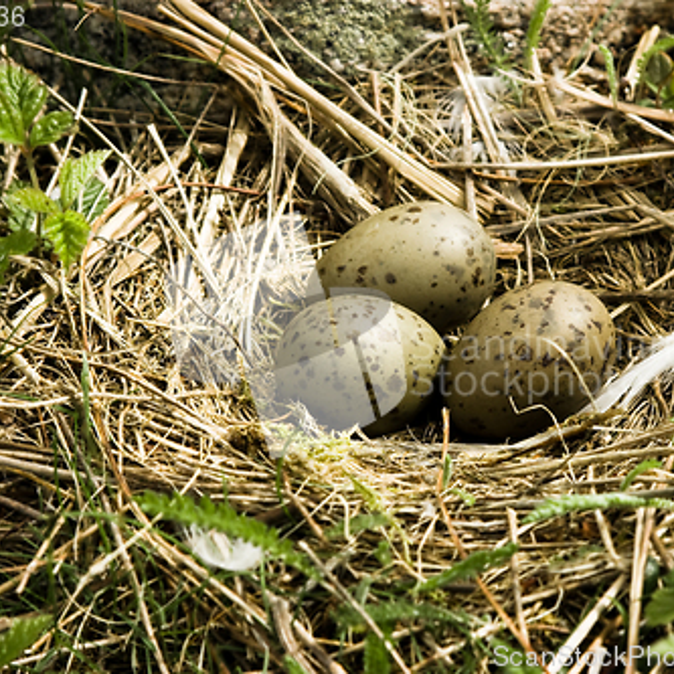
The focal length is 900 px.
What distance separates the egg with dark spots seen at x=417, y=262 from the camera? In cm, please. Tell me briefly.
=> About 34.0 centimetres.
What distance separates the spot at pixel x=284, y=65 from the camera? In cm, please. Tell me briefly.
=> About 38.5 centimetres.
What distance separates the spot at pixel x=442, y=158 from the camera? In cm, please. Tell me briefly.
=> About 39.3 centimetres.
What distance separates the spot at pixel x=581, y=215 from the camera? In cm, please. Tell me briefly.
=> About 37.8 centimetres.
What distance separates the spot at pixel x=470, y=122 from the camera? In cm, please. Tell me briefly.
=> About 39.6 centimetres.
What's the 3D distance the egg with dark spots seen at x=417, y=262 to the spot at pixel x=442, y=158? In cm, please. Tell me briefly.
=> Straight line: 7.4 centimetres.
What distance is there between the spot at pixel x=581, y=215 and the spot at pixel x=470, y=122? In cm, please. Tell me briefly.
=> Close to 6.6 centimetres.
